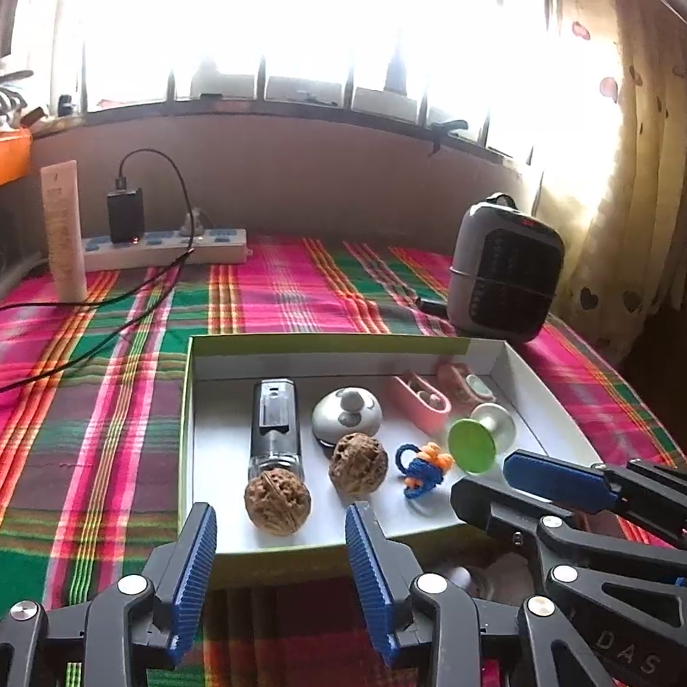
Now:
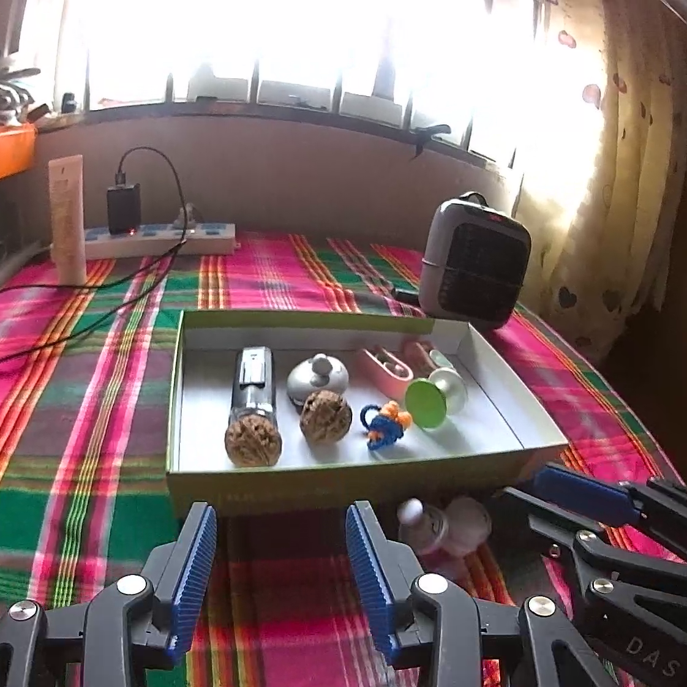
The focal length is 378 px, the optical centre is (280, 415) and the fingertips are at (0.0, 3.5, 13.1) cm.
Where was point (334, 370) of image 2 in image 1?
[365, 406]
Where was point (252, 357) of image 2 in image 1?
[272, 392]
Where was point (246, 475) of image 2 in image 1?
[274, 551]
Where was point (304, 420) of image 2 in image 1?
[335, 469]
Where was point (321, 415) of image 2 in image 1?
[355, 465]
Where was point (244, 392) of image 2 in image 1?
[265, 438]
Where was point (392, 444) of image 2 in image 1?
[432, 490]
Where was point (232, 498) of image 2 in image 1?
[259, 573]
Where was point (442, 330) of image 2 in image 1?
[478, 349]
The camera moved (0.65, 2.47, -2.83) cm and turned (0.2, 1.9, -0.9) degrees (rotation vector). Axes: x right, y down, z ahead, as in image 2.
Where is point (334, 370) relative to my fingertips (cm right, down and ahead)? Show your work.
Match in image 1: (365, 406)
Lens distortion: small
Corrected for the turn = (365, 406) rotated by (-0.2, -1.9, 0.9) degrees = (352, 409)
Shift in y = 409 - 370 = 39 px
Pixels from centre = 409 - 415 = -6 px
Depth = (focal length × move down - pixels from centre × move ahead) / shift = (378 × 2.47 - (-6) × (-2.83)) / 39 = (933.66 - 16.98) / 39 = 916.68 / 39 = 23.5 cm
Right of the camera = (x - centre x) × depth / focal length = (334 - 280) × 23.5 / 378 = 3.4 cm
Down from the camera = (y - centre y) × depth / focal length = (370 - 415) × 23.5 / 378 = -2.8 cm
Offset = (right, down, depth) - fingertips = (3.4, -2.8, 23.5) - (0.0, 3.5, 13.1) = (3.4, -6.3, 10.4) cm
Is that point where the fingertips would close? no
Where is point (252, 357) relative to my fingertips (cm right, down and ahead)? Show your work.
Match in image 1: (272, 392)
Lens distortion: small
Corrected for the turn = (272, 392) rotated by (-0.2, -1.9, 0.9) degrees = (260, 393)
Shift in y = 393 - 357 = 36 px
Pixels from centre = 393 - 415 = -22 px
Depth = (focal length × move down - pixels from centre × move ahead) / shift = (378 × 2.47 - (-22) × (-2.83)) / 36 = (933.66 - 62.26) / 36 = 871.4 / 36 = 24.2 cm
Right of the camera = (x - centre x) × depth / focal length = (252 - 280) × 24.2 / 378 = -1.8 cm
Down from the camera = (y - centre y) × depth / focal length = (357 - 415) × 24.2 / 378 = -3.7 cm
Offset = (right, down, depth) - fingertips = (-1.8, -3.7, 24.2) - (0.0, 3.5, 13.1) = (-1.8, -7.2, 11.1) cm
Is that point where the fingertips would close? no
